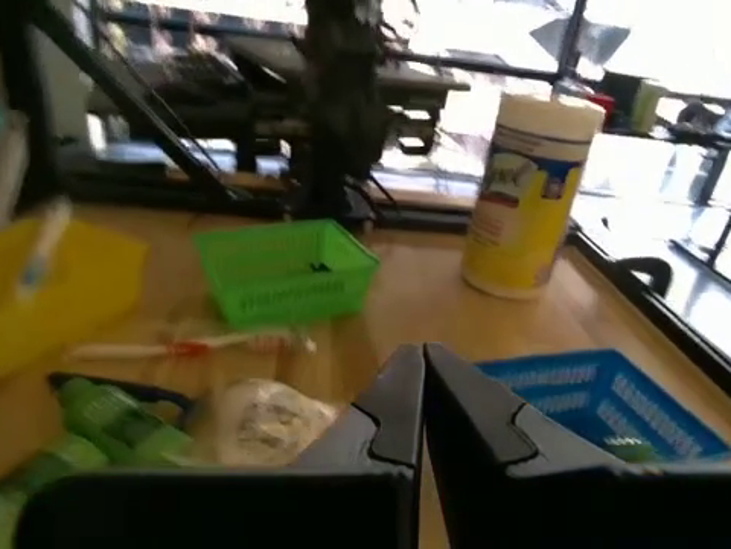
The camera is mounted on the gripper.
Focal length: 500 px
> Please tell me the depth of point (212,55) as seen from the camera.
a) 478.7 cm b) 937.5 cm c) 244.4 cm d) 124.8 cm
d
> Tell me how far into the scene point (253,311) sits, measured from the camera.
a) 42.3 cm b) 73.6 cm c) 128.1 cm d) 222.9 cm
a
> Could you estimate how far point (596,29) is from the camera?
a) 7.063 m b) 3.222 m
b
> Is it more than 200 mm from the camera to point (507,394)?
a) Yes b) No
b
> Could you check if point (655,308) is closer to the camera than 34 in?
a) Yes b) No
a
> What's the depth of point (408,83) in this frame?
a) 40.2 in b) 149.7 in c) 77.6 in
a
